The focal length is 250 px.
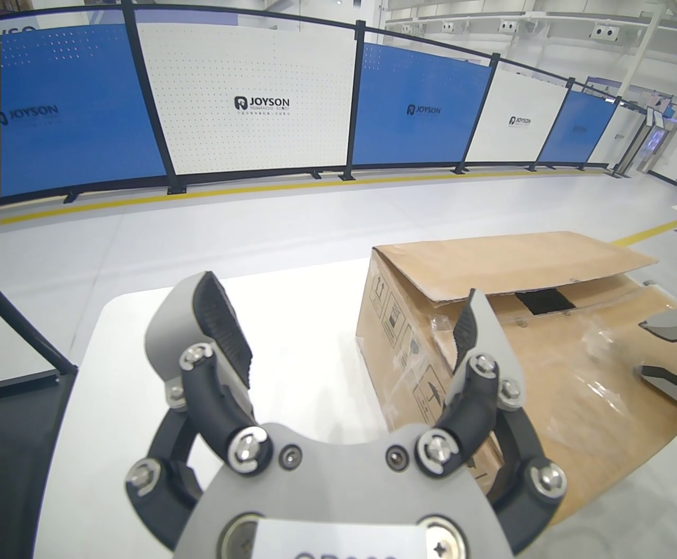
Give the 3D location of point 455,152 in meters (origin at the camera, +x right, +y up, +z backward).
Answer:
(1.239, 1.433, -2.798)

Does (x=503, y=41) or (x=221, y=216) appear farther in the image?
(x=503, y=41)

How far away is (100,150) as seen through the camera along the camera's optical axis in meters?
1.58

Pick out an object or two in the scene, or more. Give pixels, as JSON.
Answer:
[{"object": "box", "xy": [529, 297]}]

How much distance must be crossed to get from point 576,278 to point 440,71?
2.75 metres

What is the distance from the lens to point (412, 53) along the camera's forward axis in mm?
1981

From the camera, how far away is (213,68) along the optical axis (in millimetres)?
1579

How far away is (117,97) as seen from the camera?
145.2 centimetres

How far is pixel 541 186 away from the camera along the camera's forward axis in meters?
2.94

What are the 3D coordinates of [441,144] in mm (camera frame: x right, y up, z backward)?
(1035, 1453, -2671)

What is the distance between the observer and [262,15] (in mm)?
1499

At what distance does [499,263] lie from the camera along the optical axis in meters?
0.24

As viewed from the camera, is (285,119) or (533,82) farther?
(533,82)

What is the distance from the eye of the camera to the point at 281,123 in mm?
1967

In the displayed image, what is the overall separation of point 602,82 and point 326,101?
491.3 centimetres

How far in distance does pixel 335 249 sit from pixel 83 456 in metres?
1.41

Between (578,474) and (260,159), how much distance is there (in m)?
2.40

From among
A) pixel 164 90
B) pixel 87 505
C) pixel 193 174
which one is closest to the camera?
pixel 87 505
